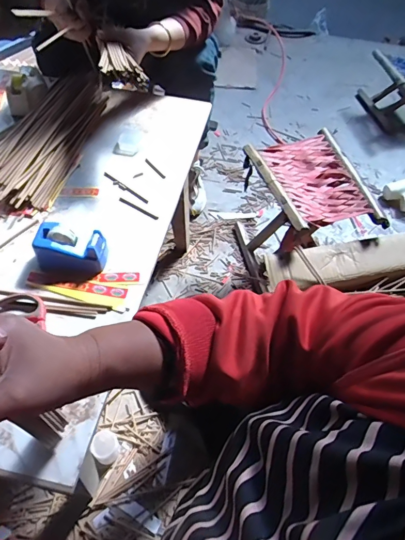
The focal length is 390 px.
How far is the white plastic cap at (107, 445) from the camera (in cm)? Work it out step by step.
Endpoints: (105, 429), (105, 465)
Real span ≈ 7.7 cm
Span in the image = 465 - 429 = 36 px
Depth = focal length × real span / span in the image = 390 × 7.7 / 36 = 83.4 cm
